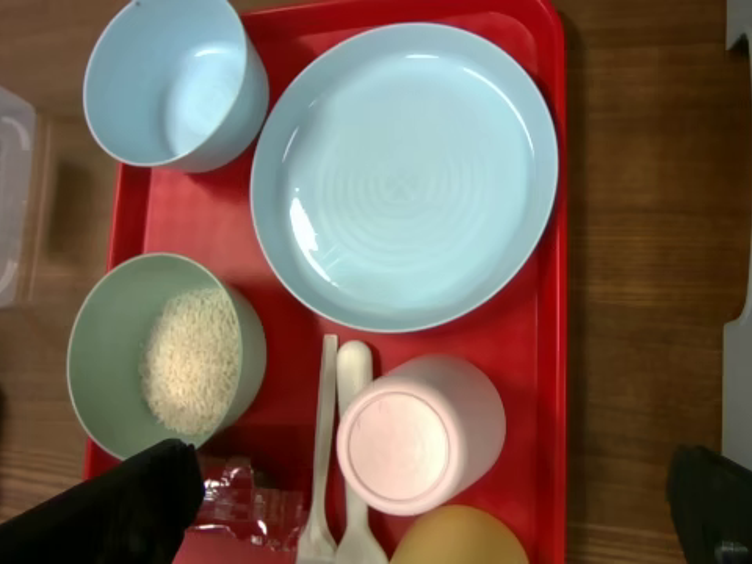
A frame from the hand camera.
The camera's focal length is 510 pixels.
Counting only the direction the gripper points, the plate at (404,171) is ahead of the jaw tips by 24.1 cm.
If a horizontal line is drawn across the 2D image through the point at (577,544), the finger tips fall above it.
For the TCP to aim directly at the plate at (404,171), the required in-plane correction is 1.9 cm left and 0.2 cm up.
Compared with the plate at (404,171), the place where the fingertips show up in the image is lower.
